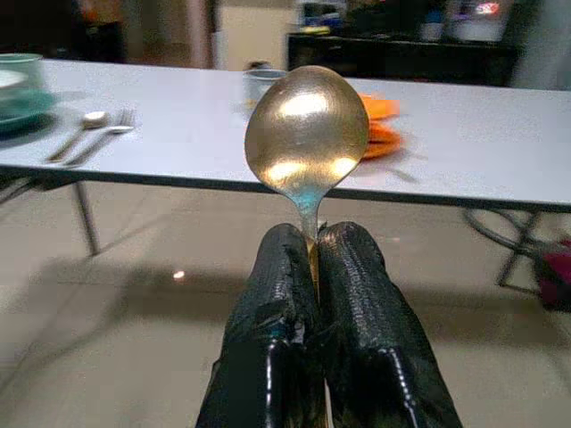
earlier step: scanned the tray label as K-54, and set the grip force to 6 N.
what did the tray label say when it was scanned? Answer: the tray label said K-54.
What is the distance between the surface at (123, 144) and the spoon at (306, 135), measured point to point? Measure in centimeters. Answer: 45.9
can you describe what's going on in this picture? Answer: two black gripper fingers are holding a shiny metal spoon upright in front of a white table. on the table there's a spoon and fork on the left near some green dishes, plus a cup and some orange dish-like items further back. the floor is shiny beige tile and the background is blurry.
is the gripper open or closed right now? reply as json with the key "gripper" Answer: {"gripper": "closed"}
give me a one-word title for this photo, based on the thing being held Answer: spoon
